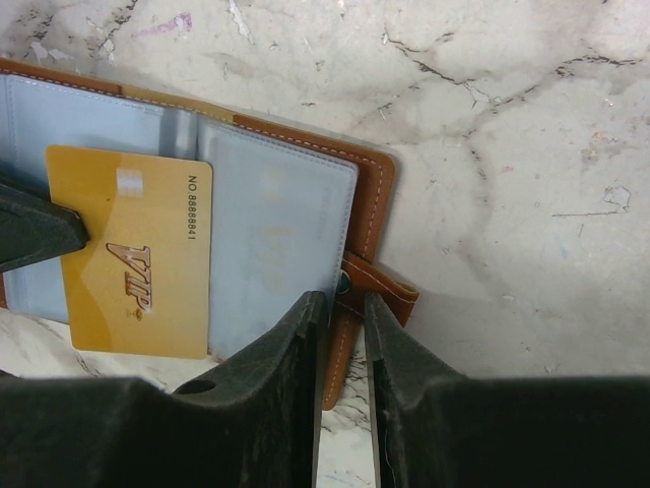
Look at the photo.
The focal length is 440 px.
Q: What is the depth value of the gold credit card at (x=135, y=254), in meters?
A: 0.170 m.
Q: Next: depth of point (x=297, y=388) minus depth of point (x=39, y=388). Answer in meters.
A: 0.052 m.
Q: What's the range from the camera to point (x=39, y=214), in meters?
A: 0.156 m.
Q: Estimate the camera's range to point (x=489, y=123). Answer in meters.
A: 0.125 m.
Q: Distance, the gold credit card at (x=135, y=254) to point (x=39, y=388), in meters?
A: 0.143 m.
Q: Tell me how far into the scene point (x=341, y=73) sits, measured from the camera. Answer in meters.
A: 0.138 m.
